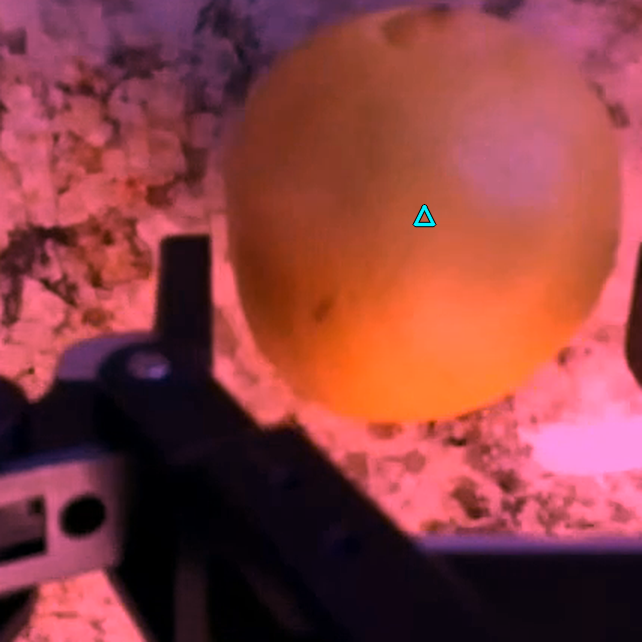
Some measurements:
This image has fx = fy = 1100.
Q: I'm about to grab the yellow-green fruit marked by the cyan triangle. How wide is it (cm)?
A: 5.2 cm.
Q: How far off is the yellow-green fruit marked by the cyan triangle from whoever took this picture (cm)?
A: 13.6 cm.
